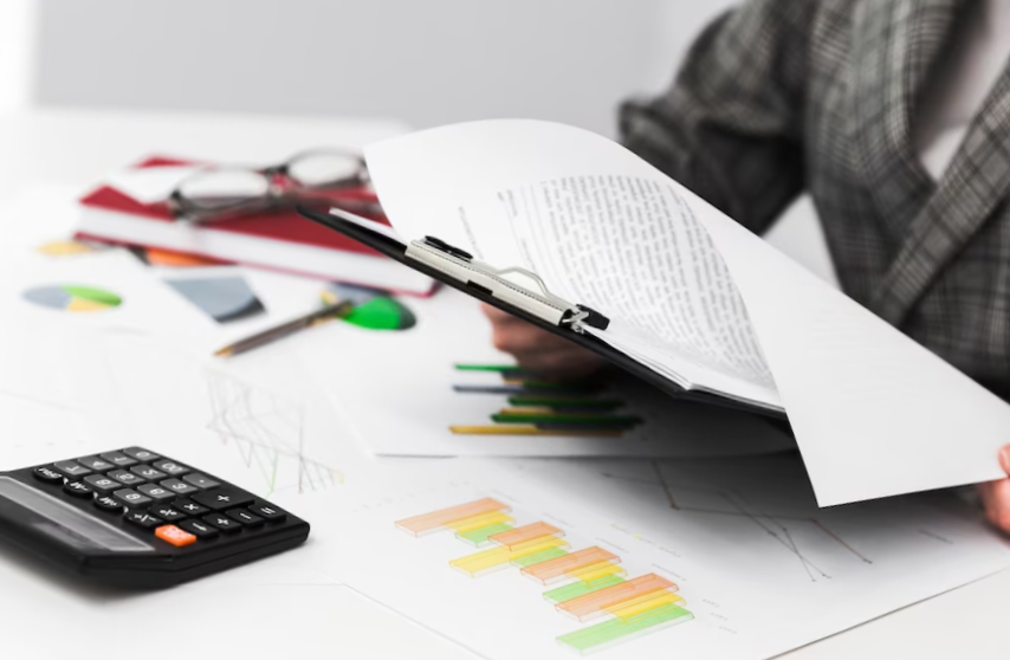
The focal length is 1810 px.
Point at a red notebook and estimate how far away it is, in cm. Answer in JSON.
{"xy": [244, 239], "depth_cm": 105.0}
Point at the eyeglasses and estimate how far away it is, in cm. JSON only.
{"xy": [274, 187], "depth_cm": 110.0}
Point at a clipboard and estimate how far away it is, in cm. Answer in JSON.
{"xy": [516, 301], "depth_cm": 73.0}
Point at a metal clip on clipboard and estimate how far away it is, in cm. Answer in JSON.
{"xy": [505, 286], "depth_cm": 73.1}
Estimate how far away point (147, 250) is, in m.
1.054
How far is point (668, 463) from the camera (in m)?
0.813
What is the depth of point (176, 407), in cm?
79.6
